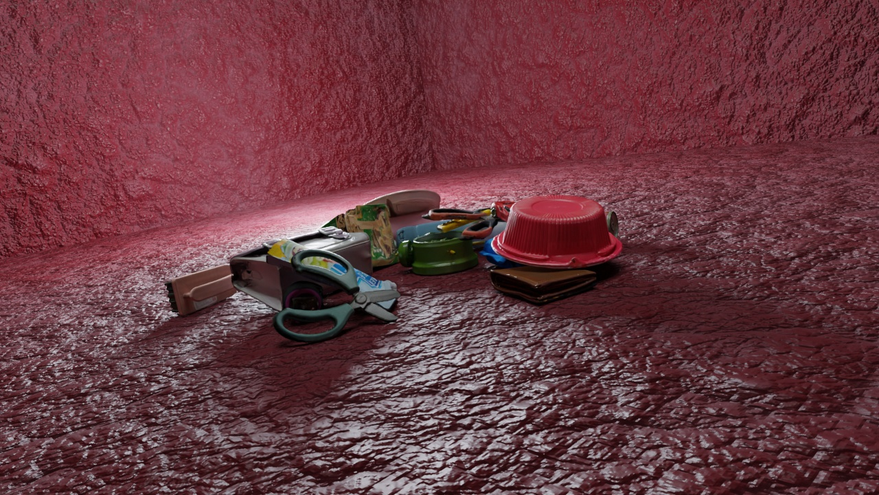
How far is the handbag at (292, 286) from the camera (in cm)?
105.4
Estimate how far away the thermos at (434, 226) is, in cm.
123.2
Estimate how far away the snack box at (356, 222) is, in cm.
119.9
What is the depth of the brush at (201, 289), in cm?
107.9
